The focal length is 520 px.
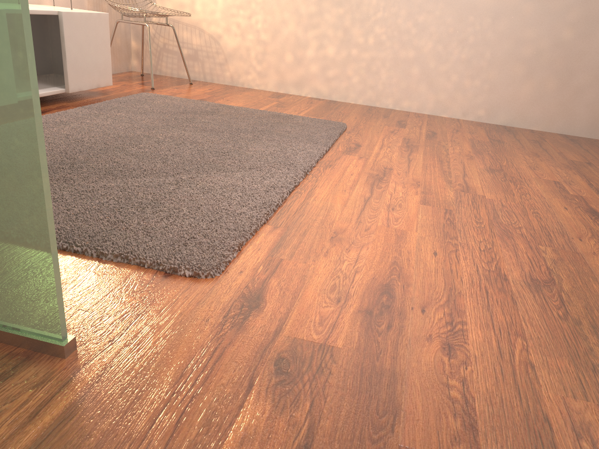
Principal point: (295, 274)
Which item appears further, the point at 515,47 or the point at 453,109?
the point at 453,109

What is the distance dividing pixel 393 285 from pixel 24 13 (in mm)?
916

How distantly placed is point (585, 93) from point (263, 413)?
357 centimetres

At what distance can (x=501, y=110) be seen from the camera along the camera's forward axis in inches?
142

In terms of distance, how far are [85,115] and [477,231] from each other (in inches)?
73.9

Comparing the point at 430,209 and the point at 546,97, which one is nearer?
the point at 430,209

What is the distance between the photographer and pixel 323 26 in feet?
11.9

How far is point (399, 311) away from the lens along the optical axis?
1.16m

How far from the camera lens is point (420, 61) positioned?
3.59 m

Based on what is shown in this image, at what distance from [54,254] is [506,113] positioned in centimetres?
352

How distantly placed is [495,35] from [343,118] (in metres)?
1.22

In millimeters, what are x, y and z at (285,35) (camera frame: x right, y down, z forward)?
(-75, -1723, 3725)

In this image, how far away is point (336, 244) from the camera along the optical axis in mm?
1451

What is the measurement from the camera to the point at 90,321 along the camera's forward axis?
3.26 ft

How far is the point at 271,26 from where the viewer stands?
12.2ft

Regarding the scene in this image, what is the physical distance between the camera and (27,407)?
2.56ft

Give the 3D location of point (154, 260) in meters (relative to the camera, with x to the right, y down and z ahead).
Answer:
(-0.33, -0.03, 1.21)

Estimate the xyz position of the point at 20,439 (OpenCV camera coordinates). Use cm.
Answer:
(-39, 23, 72)

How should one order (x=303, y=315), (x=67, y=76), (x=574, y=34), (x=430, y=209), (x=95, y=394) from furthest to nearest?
1. (x=574, y=34)
2. (x=67, y=76)
3. (x=430, y=209)
4. (x=303, y=315)
5. (x=95, y=394)

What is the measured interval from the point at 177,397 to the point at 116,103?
2.40m

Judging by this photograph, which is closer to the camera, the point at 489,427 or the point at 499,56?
the point at 489,427

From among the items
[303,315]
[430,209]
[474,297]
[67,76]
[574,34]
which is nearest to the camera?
[303,315]

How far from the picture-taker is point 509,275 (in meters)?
1.39
